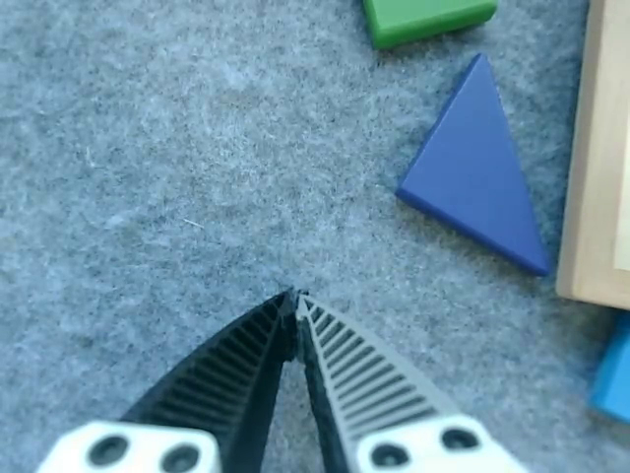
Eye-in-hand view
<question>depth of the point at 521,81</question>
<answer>131 millimeters.</answer>
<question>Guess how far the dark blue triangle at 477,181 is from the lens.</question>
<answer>121 millimeters.</answer>
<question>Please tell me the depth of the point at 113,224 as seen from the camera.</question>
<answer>135 millimeters.</answer>
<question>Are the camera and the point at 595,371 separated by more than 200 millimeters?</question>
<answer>Nope.</answer>
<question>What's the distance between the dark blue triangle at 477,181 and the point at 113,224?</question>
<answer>107 millimeters.</answer>
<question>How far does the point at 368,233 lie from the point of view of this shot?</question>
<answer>131 millimeters.</answer>
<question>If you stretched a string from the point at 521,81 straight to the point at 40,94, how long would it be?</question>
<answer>147 millimeters.</answer>
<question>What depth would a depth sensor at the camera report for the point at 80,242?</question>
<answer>135 millimeters.</answer>
